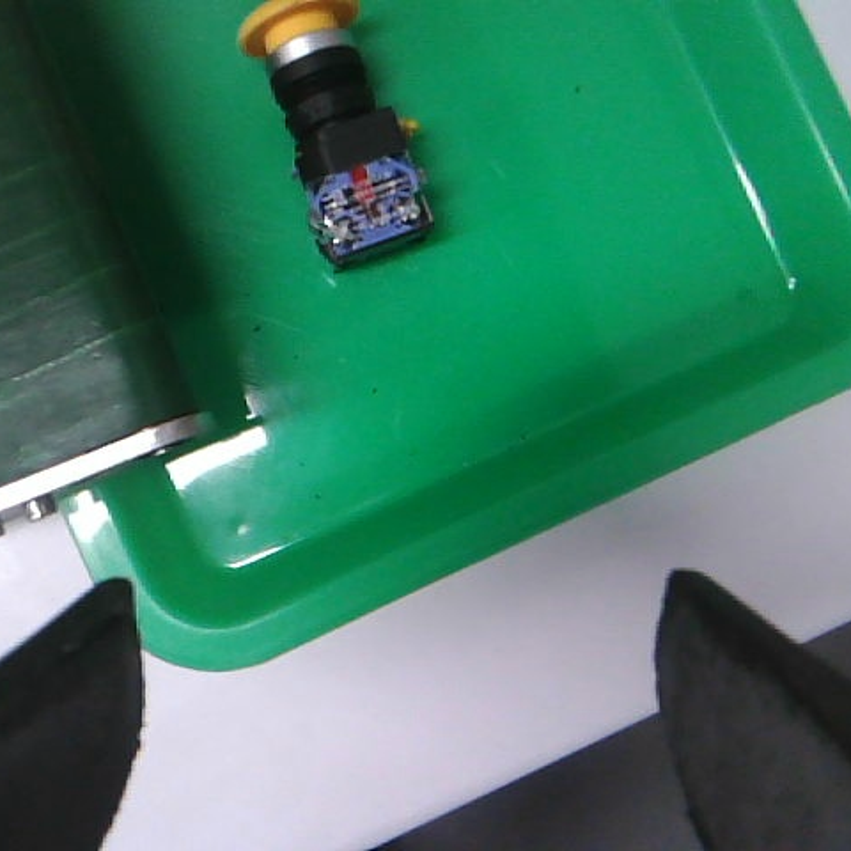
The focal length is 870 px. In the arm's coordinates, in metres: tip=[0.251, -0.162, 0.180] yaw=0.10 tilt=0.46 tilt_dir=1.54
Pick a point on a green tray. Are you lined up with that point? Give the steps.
Green tray: at (663, 265)
Going straight down, the gripper lands at: (390, 560)
Offset right in the image ~ 0.094 m
Offset up in the image ~ 0.092 m
Image right, in the arm's axes = (cos(yaw), sin(yaw)) = (cos(0.10), sin(0.10)) = (0.995, 0.100)
Image up, in the arm's axes = (-sin(yaw), cos(yaw)) = (-0.100, 0.995)
Move = offset right * image right + offset up * image up = 0.094 * (0.995, 0.100) + 0.092 * (-0.100, 0.995) = (0.084, 0.101) m
Goal = tip + move = (0.251, -0.162) + (0.084, 0.101) = (0.335, -0.061) m
Length of the move = sqrt(0.084**2 + 0.101**2) = 0.131 m
Lined up (within 0.02 m)? 0.131 >= 0.02, so no
